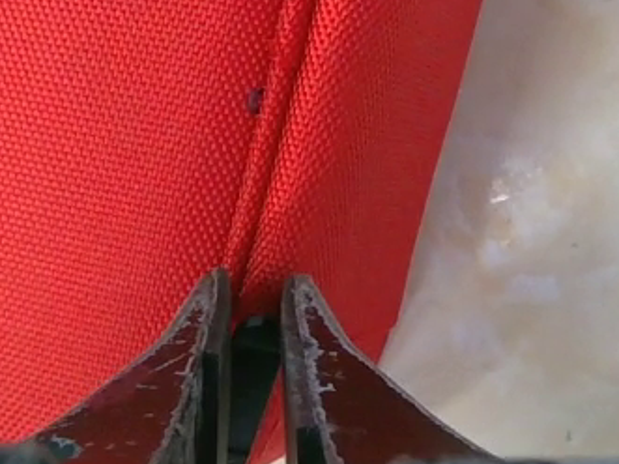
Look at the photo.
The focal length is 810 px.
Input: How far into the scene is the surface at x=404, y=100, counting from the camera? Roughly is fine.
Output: In this image, the depth of the surface at x=404, y=100 is roughly 172mm.
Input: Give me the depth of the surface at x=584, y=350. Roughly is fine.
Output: Along the camera's viewing axis, the surface at x=584, y=350 is 213mm out.
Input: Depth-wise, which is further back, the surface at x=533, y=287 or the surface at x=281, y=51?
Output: Given the surface at x=533, y=287 and the surface at x=281, y=51, the farther one from the lens is the surface at x=533, y=287.
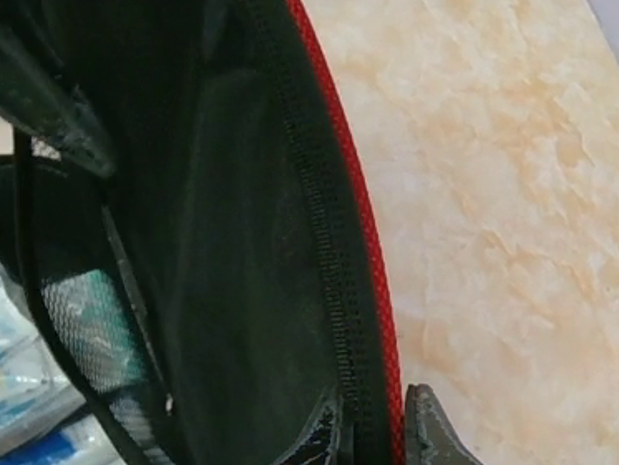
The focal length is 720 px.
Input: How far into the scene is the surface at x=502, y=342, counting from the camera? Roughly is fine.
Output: In this image, the depth of the surface at x=502, y=342 is roughly 455mm.
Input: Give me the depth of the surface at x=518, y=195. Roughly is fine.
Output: Along the camera's viewing axis, the surface at x=518, y=195 is 498mm out.
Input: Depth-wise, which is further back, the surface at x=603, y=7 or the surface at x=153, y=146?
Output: Given the surface at x=603, y=7 and the surface at x=153, y=146, the farther one from the lens is the surface at x=603, y=7.
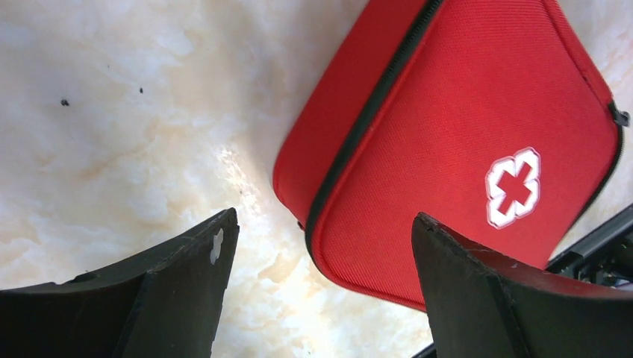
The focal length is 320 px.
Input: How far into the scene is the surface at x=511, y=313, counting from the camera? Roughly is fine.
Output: In this image, the depth of the surface at x=511, y=313 is roughly 70mm.
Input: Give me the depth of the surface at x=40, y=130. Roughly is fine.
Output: Along the camera's viewing axis, the surface at x=40, y=130 is 195mm out.
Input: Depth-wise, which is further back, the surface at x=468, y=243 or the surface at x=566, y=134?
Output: Given the surface at x=468, y=243 and the surface at x=566, y=134, the farther one from the lens is the surface at x=566, y=134.
